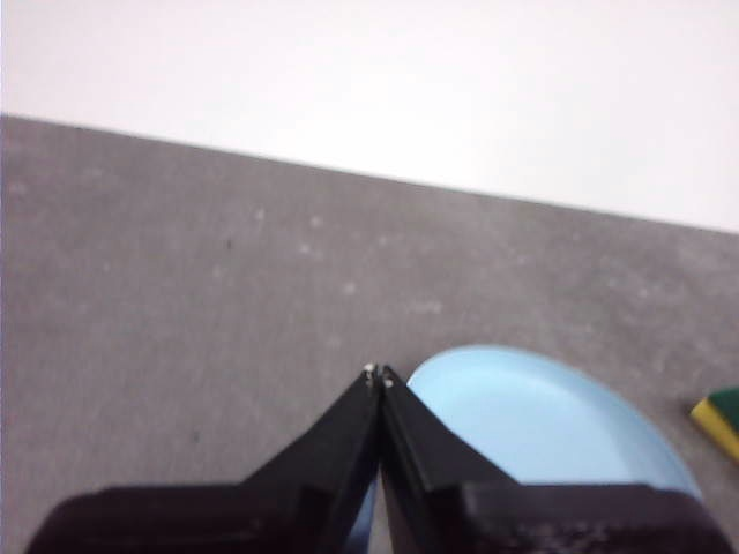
If the camera had to face the plate @ (543, 420) squarely, which way would it rotate, left or right? Right
In a left-to-right scan of the image, is the cloth @ (721, 418) met after or before the midpoint? After
